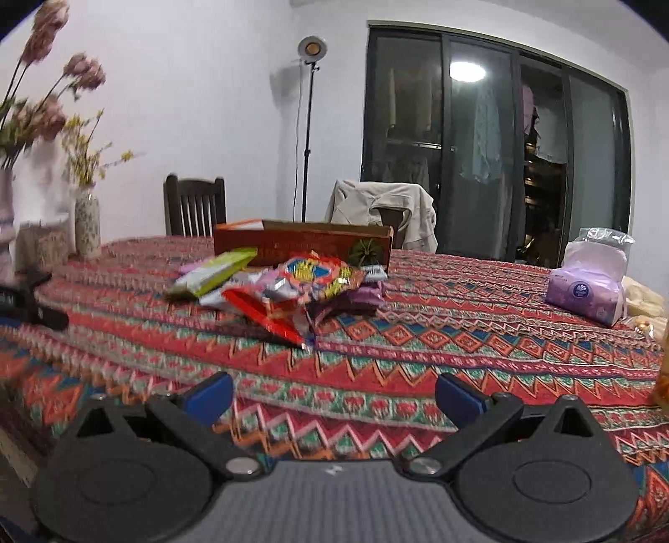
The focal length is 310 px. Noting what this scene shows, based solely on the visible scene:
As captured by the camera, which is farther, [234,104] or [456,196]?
[456,196]

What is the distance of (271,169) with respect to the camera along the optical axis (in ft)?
6.388

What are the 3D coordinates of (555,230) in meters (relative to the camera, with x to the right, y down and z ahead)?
(2.601, -0.848, 2.942)

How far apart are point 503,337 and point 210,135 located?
4.680 ft

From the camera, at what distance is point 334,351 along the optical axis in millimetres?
259

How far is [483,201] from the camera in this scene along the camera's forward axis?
2.242 metres

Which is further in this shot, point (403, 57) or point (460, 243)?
point (460, 243)

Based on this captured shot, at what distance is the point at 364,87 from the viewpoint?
1798mm

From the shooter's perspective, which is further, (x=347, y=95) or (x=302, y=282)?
(x=347, y=95)

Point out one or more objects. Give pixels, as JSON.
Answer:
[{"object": "glass doors", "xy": [493, 159]}]

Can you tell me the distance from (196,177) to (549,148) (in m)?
3.002

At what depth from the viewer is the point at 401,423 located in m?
0.173

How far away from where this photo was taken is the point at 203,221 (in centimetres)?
124.2

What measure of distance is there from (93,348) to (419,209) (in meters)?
1.377

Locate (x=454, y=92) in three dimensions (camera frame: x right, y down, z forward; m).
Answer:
(0.917, -1.621, 1.870)

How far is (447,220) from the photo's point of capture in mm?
2164

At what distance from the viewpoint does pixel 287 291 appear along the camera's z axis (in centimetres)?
28.3

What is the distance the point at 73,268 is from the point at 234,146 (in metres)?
1.209
